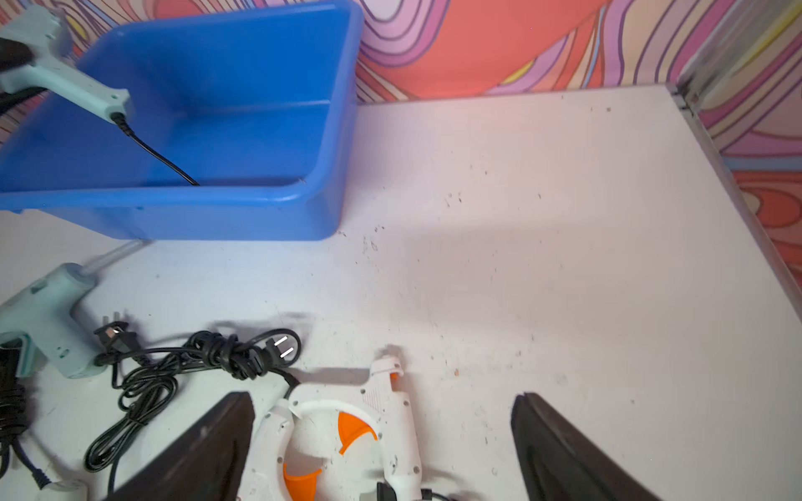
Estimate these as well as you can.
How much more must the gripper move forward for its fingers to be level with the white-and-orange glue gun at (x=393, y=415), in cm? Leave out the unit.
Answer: 10.5
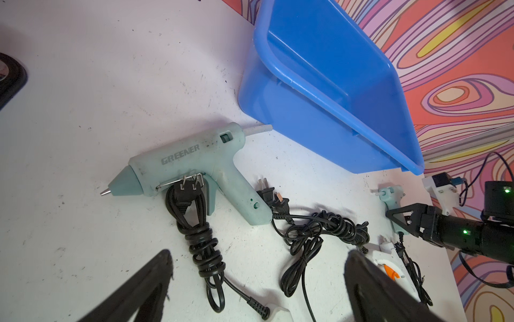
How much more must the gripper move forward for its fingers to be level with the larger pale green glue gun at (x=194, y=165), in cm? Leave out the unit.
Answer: 12.0
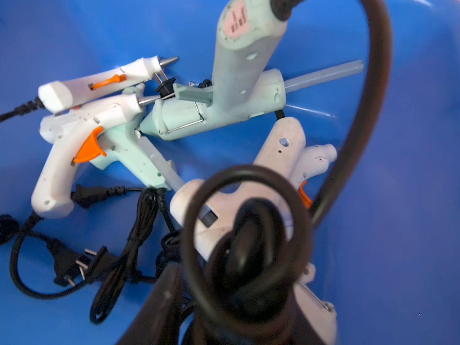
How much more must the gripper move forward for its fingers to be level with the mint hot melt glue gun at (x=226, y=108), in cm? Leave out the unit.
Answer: 13.6
